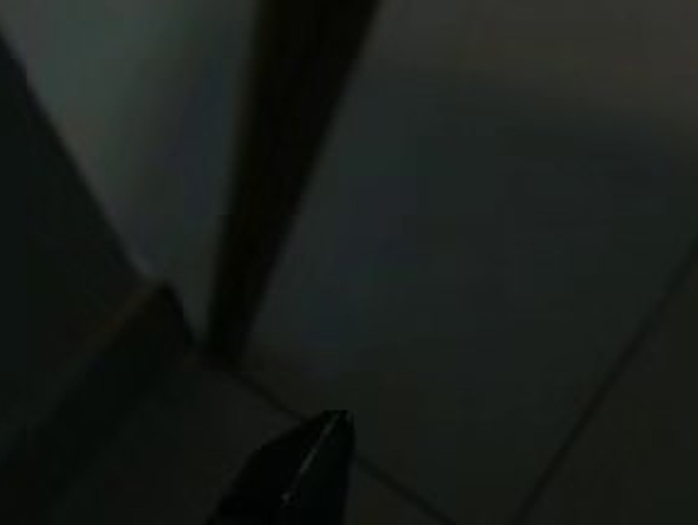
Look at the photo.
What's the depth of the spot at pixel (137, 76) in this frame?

88.3 centimeters

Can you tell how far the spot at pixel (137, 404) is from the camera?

77.1 centimeters

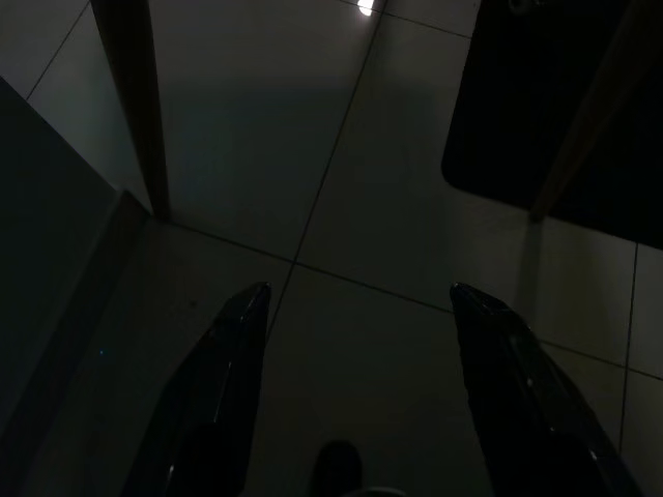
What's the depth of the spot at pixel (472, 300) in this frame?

10.0 centimeters

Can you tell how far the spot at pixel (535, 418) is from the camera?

7.0 centimeters

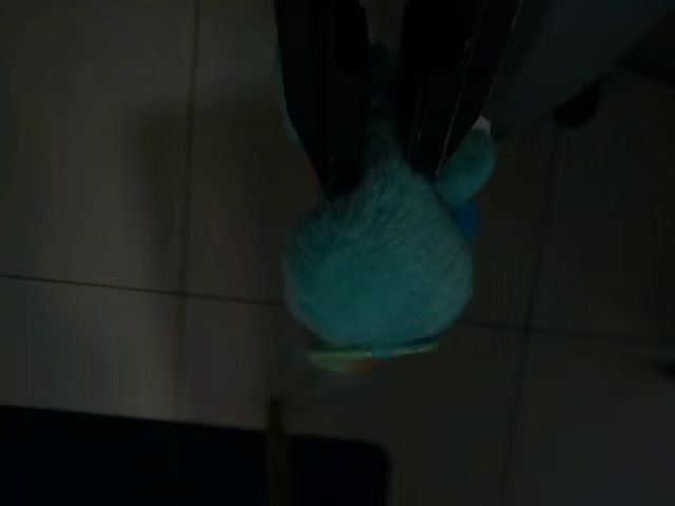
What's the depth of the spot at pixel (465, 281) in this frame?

13.2 centimeters

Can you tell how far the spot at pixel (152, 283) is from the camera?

77.7 centimeters

